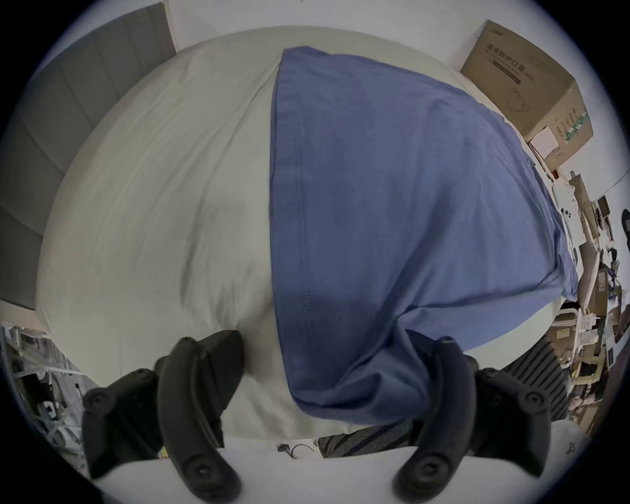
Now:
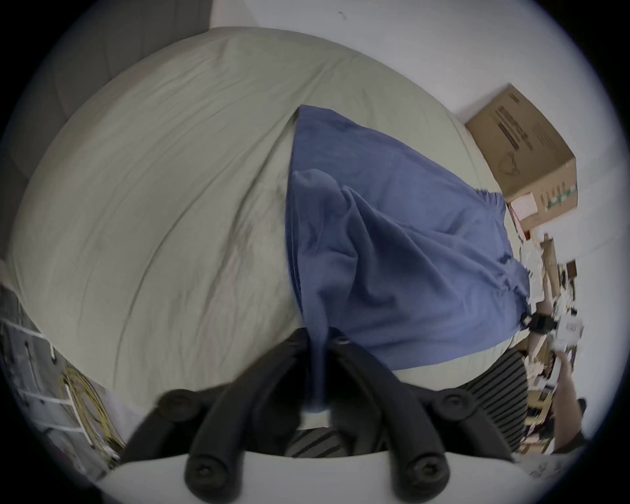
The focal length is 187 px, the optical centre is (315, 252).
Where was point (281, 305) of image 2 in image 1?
[254, 300]
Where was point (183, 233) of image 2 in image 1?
[153, 243]
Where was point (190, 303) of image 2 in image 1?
[165, 312]
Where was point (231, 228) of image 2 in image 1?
[193, 225]
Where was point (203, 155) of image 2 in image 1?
[167, 165]
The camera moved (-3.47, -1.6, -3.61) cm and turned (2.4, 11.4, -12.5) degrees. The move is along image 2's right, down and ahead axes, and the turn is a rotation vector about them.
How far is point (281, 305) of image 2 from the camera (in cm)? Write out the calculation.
Same point in image 1: (254, 300)
Lens distortion: small
With the camera's turn undone = (254, 300) rotated by (-2.4, -11.4, 12.5) degrees = (197, 293)
Shift in x = 197 - 281 = -84 px
Pixels from centre = 197 - 315 = -118 px
Depth = (focal length · move right - pixels from centre · move ahead) / shift = (187 · (-3.47) - (-118) · (-3.61)) / (-84) = (-648.89 - 425.98) / (-84) = -1074.87 / (-84) = 12.8 cm
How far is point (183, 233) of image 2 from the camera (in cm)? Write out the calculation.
Same point in image 1: (153, 243)
Lens distortion: too large to triangulate
Estimated depth ≈ 11.4 cm
